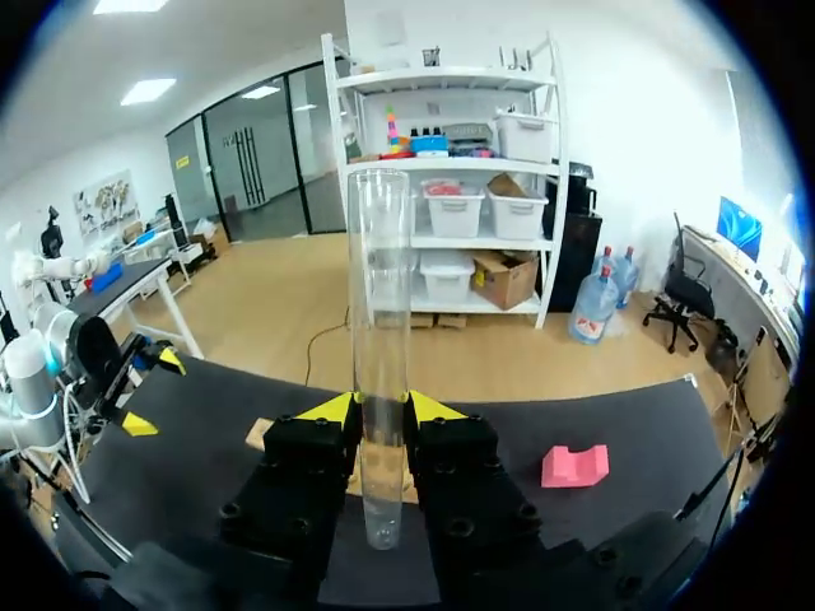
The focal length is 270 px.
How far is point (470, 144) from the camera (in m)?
1.22
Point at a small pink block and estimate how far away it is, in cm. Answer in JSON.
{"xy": [567, 470], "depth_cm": 20.6}
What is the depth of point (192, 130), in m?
2.88
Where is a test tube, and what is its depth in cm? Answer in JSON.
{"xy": [380, 257], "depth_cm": 9.2}
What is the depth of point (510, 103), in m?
1.26
